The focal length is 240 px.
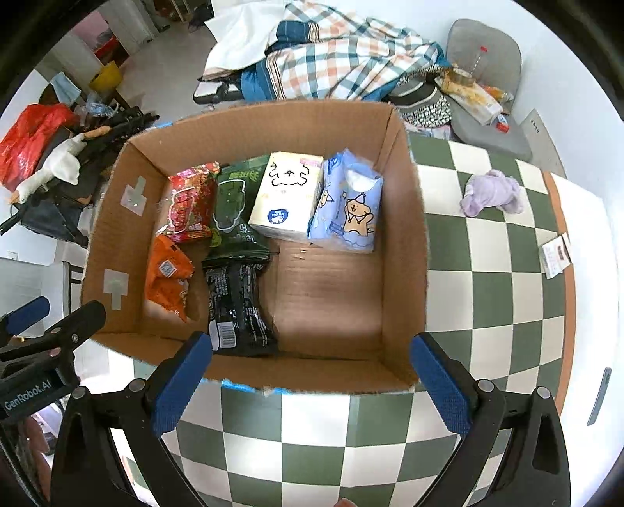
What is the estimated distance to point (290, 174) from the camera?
243 millimetres

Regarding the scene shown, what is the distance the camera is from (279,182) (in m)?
0.243

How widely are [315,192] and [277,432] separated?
28.8 centimetres

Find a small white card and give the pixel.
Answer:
(555, 255)

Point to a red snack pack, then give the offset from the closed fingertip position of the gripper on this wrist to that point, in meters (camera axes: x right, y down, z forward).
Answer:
[190,202], offset (-0.146, -0.112, 0.132)

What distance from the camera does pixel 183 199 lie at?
26.8cm

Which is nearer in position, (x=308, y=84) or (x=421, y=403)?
(x=421, y=403)

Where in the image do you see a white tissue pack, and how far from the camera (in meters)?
(286, 193), 0.239 meters

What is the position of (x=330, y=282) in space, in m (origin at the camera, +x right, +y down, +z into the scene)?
(0.023, 0.019, 0.265)

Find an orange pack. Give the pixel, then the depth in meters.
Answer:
[167,279], 0.237 meters

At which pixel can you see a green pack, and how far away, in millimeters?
(232, 206), 249 millimeters

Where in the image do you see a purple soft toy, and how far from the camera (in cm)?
[491,193], 24.4 cm

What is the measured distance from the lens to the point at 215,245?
263mm

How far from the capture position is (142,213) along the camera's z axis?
27.6 centimetres

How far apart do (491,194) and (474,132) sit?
0.653 metres

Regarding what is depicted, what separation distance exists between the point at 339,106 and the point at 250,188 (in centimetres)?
13.3

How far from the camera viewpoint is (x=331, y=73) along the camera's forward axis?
0.585 metres

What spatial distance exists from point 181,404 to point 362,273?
22.5 centimetres

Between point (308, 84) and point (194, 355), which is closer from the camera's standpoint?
point (194, 355)

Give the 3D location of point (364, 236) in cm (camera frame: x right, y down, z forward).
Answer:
(5.7, -3.0, 24.6)

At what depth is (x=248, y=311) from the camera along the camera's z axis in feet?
0.815

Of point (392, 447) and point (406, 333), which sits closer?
point (406, 333)

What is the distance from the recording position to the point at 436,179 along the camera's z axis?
0.950 feet
